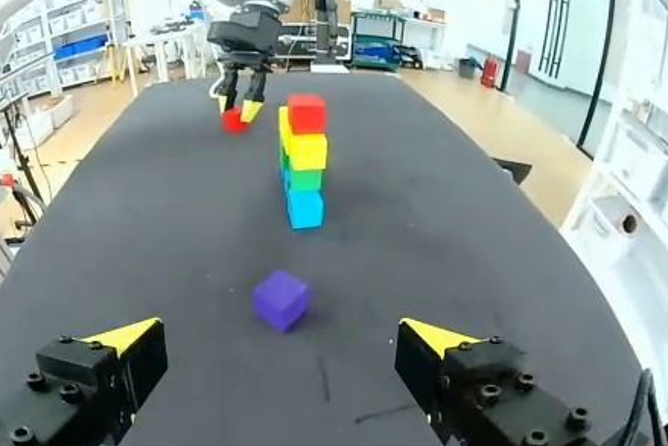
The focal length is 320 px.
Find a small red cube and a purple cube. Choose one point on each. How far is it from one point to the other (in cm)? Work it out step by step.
Small red cube: at (233, 124), depth ≈ 49.9 cm
Purple cube: at (280, 299), depth ≈ 22.6 cm
Difference in the image plane ≈ 22.1 cm
Depth difference = 49.9 - 22.6 = 27.3 cm
Straight-line distance = √(difference in the image plane² + depth difference²) = √(22.1² + 27.3²) = 35.1 cm
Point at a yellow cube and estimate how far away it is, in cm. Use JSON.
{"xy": [308, 149], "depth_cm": 29.0}
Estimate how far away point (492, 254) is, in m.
0.294
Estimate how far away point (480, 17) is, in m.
3.772
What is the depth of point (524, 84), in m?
3.445
